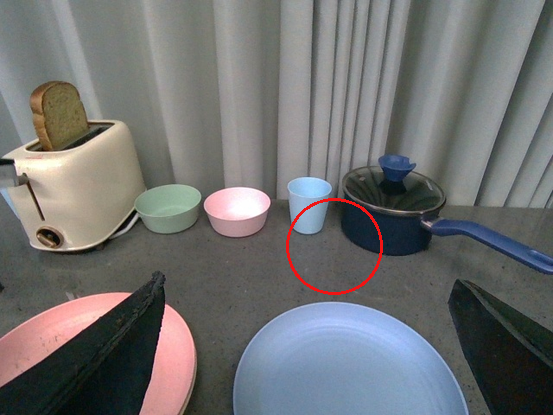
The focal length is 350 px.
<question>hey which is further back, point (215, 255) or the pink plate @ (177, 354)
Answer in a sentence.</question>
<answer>It would be point (215, 255).</answer>
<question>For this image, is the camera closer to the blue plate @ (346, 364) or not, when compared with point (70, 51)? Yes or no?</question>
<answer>Yes</answer>
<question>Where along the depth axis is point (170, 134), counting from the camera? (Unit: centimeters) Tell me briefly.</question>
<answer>Looks like 64.0 centimeters.</answer>
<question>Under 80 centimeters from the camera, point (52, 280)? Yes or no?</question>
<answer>Yes</answer>
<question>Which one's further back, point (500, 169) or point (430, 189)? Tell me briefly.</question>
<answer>Point (500, 169), by depth.</answer>
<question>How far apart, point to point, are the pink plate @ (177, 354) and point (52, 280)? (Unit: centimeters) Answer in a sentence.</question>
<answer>The distance is about 26.0 centimeters.</answer>
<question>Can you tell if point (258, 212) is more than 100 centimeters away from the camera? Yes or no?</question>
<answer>No</answer>
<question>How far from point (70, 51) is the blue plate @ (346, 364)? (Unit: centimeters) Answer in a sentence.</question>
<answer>They're about 63.7 centimeters apart.</answer>
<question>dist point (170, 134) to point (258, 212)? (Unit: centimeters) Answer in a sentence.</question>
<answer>My estimate is 22.0 centimeters.</answer>
